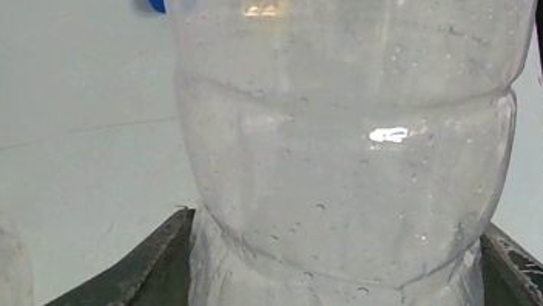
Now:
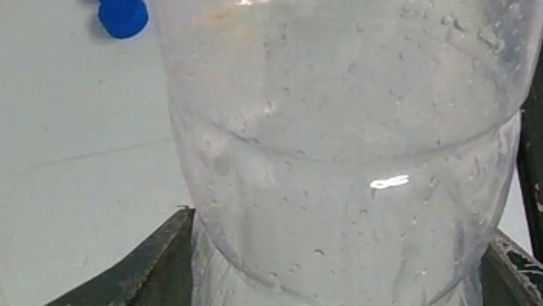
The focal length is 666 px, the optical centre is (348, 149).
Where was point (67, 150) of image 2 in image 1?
[102, 118]
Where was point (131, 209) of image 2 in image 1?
[160, 180]
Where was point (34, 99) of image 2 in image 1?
[74, 66]
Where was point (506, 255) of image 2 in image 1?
on the gripper
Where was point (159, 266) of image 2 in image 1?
on the gripper
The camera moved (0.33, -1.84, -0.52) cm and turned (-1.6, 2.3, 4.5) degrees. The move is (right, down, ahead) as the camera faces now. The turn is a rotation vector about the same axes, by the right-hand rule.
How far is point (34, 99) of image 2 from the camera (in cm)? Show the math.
Same point in image 1: (74, 66)
Lens distortion: small
Without the rotation = (74, 66) rotated by (1.6, -2.3, -4.5) degrees = (35, 69)
Parallax in y = 69 - 99 = -30 px
Pixels from centre = 69 - 149 = -80 px
Depth = (focal length * move down - pixels from centre * move ahead) / parallax = (666 * (-1.84) - (-80) * (-0.52)) / (-30) = (-1225.44 - 41.6) / (-30) = -1267.04 / (-30) = 42.2 cm
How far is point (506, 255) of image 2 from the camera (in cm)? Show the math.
Same point in image 1: it moves with the camera, so can't triangulate
Estimated depth ≈ 11.5 cm
